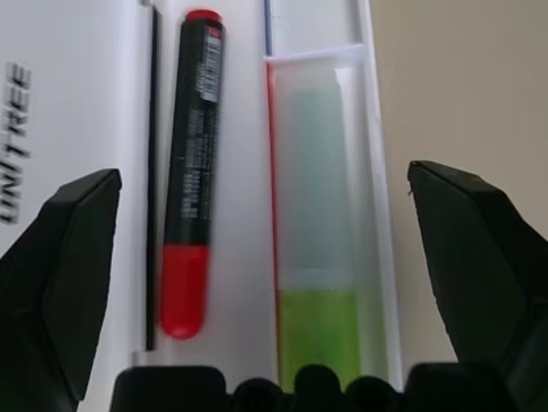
[request] Need depth of the spot at (335, 328) from the camera.
A: 17.3 cm
B: 9.4 cm
[reply] A
[request] Need depth of the spot at (444, 228) from the camera.
A: 10.9 cm
B: 7.2 cm
C: 3.2 cm
D: 4.8 cm
[reply] A
[request] Need depth of the spot at (525, 350) from the camera.
A: 4.1 cm
B: 33.7 cm
C: 16.8 cm
D: 8.3 cm
[reply] D
[request] Need depth of the spot at (246, 290) from the camera.
A: 36.3 cm
B: 18.9 cm
C: 70.0 cm
D: 9.8 cm
[reply] B
[request] Need depth of the spot at (514, 77) from the camera.
A: 28.2 cm
B: 13.0 cm
C: 8.8 cm
D: 19.1 cm
[reply] D
